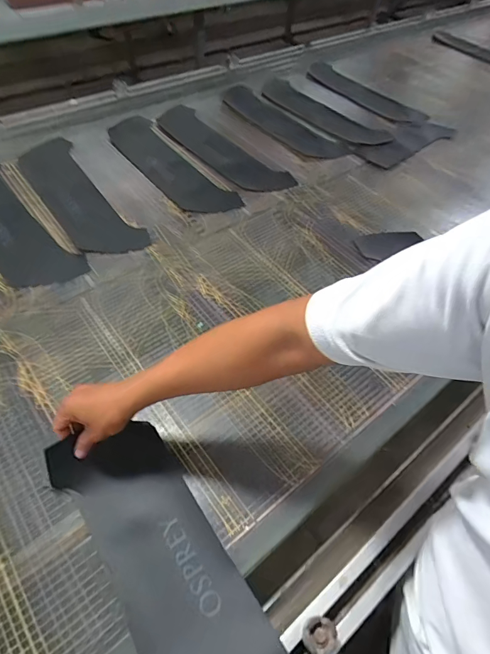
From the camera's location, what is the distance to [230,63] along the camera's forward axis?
133.3 centimetres

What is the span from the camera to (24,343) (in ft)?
2.246

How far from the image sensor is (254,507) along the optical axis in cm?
55.4

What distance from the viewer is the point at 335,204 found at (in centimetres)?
97.4

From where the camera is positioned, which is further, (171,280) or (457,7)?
(457,7)

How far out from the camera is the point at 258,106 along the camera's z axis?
123.2cm

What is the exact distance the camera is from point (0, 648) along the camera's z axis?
451 millimetres

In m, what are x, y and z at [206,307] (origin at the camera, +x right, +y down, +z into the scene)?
(-0.073, -0.038, 0.758)

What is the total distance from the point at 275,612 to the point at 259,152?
101.0 cm

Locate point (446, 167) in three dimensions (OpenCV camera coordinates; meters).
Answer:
(0.558, -0.440, 1.089)

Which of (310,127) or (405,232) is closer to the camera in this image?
(405,232)

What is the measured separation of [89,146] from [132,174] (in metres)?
0.170

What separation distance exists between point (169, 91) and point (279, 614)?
1.261 m

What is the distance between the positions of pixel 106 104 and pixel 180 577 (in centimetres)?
121.5

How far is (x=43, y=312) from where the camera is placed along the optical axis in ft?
2.386

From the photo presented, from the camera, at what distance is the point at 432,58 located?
1401 mm

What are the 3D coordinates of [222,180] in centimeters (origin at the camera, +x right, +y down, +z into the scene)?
(-5.8, -36.8, 99.3)

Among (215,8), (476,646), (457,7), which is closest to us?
(476,646)

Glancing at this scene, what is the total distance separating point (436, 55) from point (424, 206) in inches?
30.56

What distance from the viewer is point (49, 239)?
2.746 ft

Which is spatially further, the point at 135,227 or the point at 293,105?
the point at 293,105

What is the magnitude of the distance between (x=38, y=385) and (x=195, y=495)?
1.020 feet

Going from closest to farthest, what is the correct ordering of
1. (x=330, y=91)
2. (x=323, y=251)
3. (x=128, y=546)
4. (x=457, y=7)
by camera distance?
(x=128, y=546), (x=323, y=251), (x=330, y=91), (x=457, y=7)
